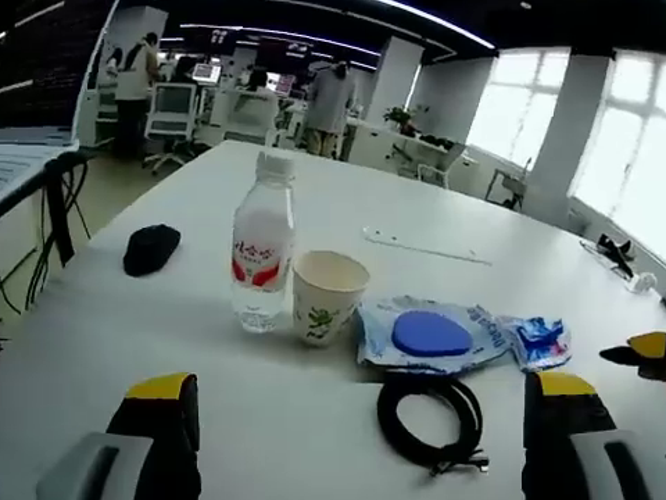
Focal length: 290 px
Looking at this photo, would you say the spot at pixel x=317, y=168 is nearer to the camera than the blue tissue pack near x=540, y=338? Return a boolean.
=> False
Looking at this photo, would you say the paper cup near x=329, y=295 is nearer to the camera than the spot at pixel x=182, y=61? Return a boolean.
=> True
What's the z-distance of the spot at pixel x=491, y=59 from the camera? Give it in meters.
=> 3.579
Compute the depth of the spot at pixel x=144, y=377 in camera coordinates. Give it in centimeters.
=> 20.4
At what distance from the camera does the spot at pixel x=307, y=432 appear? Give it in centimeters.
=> 20.6
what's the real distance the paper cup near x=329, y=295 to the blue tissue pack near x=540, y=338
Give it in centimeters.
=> 33.5
